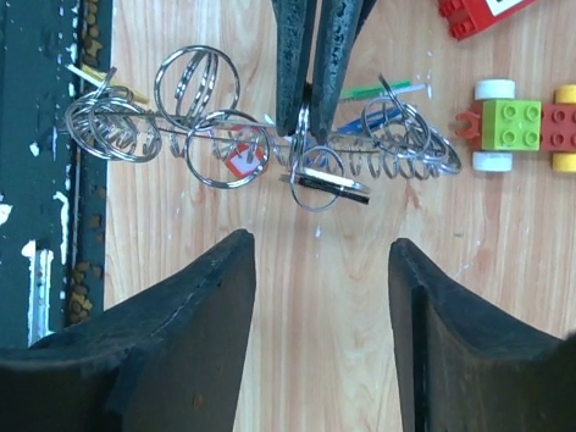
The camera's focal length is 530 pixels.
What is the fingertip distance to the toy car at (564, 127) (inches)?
10.7
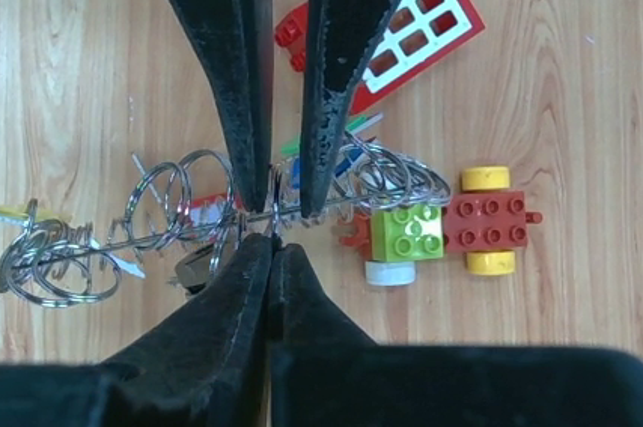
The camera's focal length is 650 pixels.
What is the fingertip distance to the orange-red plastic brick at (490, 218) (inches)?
9.3
